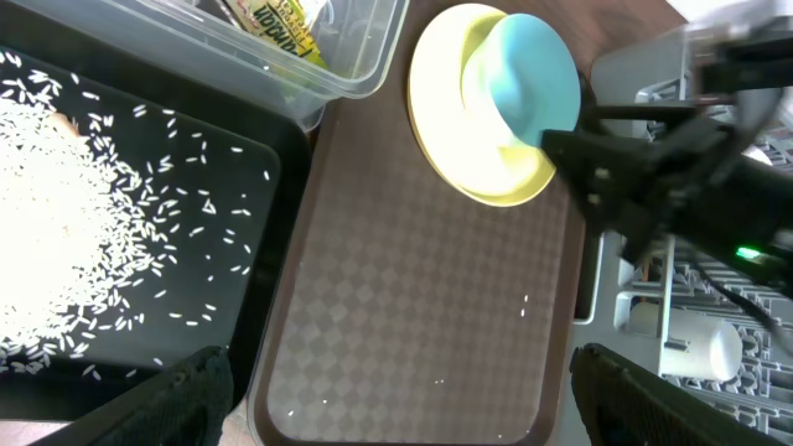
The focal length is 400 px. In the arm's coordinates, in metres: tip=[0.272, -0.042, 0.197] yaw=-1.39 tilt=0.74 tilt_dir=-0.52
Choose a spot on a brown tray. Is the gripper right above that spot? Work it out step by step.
Brown tray: pixel (411, 357)
Going straight down, the gripper lands at: (244, 296)
Offset right in the picture ~ 0.133 m
Offset up in the picture ~ -0.055 m
Picture right, in the arm's axes = (cos(yaw), sin(yaw)) = (cos(-1.39), sin(-1.39)) = (0.180, -0.984)
Picture up, in the arm's axes = (-sin(yaw), cos(yaw)) = (0.984, 0.180)
Move = offset right * picture right + offset up * picture up = 0.133 * (0.180, -0.984) + (-0.055) * (0.984, 0.180) = (-0.030, -0.141) m
Goal = tip + move = (0.272, -0.042) + (-0.030, -0.141) = (0.242, -0.183) m
Length of the move = sqrt((-0.030)**2 + (-0.141)**2) = 0.144 m
Lined up (within 0.02 m)? 0.144 >= 0.02, so no
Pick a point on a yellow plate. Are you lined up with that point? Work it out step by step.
Yellow plate: pixel (499, 175)
Going straight down, the gripper lands at: (244, 296)
Offset right in the picture ~ 0.224 m
Offset up in the picture ~ 0.106 m
Picture right, in the arm's axes = (cos(yaw), sin(yaw)) = (cos(-1.39), sin(-1.39)) = (0.180, -0.984)
Picture up, in the arm's axes = (-sin(yaw), cos(yaw)) = (0.984, 0.180)
Move = offset right * picture right + offset up * picture up = 0.224 * (0.180, -0.984) + 0.106 * (0.984, 0.180) = (0.145, -0.201) m
Goal = tip + move = (0.272, -0.042) + (0.145, -0.201) = (0.417, -0.243) m
Length of the move = sqrt(0.145**2 + (-0.201)**2) = 0.248 m
Lined up (within 0.02 m)? 0.248 >= 0.02, so no
